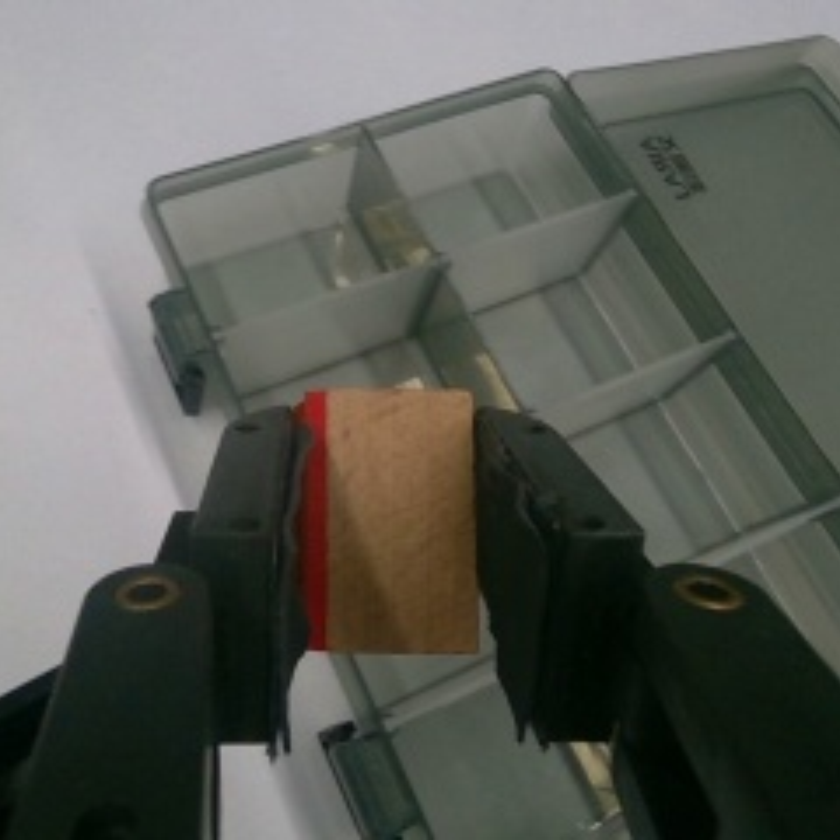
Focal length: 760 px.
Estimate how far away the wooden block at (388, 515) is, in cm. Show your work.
Real size ≈ 3.1 cm
Edges: (386, 392), (391, 651)
Size in the image = √((391 − 386)² + (651 − 392)²) = 259 px
Distance = focal length × real size / size in the image = 760 × 3.1 / 259 = 9.1 cm
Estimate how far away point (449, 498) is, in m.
0.088
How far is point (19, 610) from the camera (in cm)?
19.7
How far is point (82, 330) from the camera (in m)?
0.228
